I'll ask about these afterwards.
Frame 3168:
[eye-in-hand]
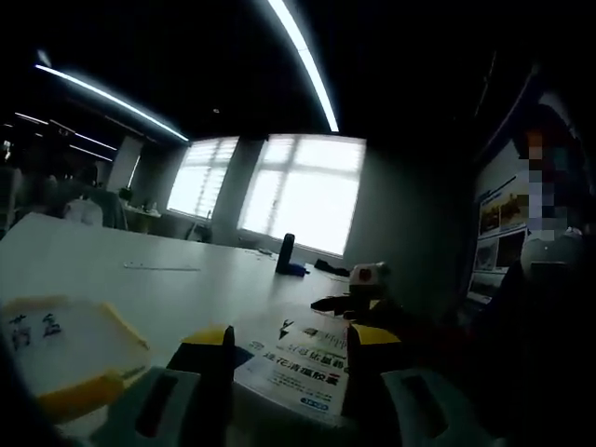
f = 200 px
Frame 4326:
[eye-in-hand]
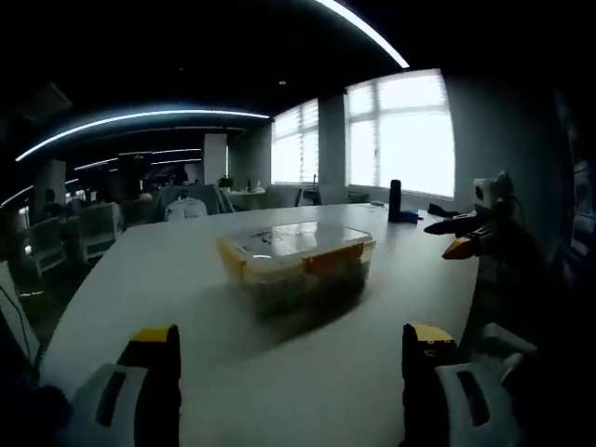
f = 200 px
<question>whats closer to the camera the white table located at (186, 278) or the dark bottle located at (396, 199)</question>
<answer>the white table</answer>
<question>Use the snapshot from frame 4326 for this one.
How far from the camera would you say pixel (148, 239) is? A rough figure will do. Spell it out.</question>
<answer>fifty-eight centimetres</answer>
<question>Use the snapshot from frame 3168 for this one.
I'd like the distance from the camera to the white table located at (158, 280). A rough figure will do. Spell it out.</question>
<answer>thirty-nine centimetres</answer>
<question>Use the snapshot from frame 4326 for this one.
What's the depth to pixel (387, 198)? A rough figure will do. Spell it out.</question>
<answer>two hundred forty-four centimetres</answer>
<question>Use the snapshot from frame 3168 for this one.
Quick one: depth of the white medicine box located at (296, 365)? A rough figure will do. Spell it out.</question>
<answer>sixteen centimetres</answer>
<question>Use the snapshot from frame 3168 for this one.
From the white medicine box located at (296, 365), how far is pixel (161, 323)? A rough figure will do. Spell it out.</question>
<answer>twenty-two centimetres</answer>
